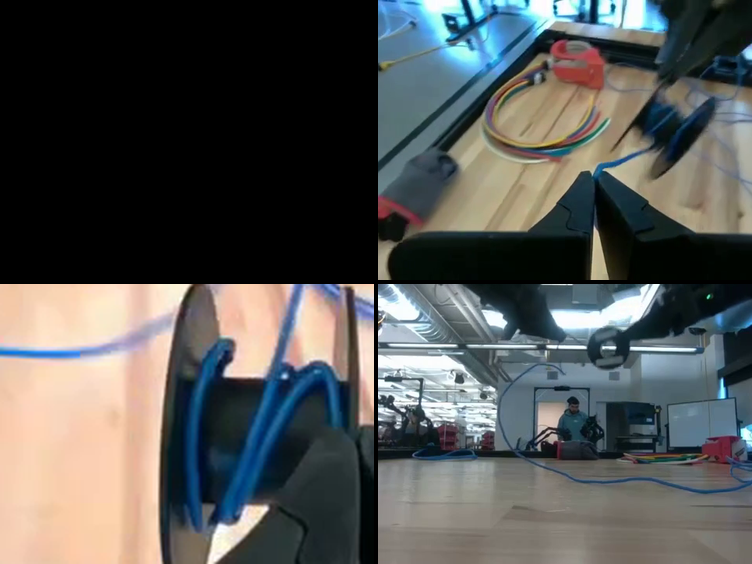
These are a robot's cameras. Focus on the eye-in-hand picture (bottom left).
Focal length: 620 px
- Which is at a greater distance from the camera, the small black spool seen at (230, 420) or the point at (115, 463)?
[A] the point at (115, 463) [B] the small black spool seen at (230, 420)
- A
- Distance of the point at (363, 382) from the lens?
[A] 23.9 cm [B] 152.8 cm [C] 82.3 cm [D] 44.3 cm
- D
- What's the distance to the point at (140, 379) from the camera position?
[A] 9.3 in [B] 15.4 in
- B
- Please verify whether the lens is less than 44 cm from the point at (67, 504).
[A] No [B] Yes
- B
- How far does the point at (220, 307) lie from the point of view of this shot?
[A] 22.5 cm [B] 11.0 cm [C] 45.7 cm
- C
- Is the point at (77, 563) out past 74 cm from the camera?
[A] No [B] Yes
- A
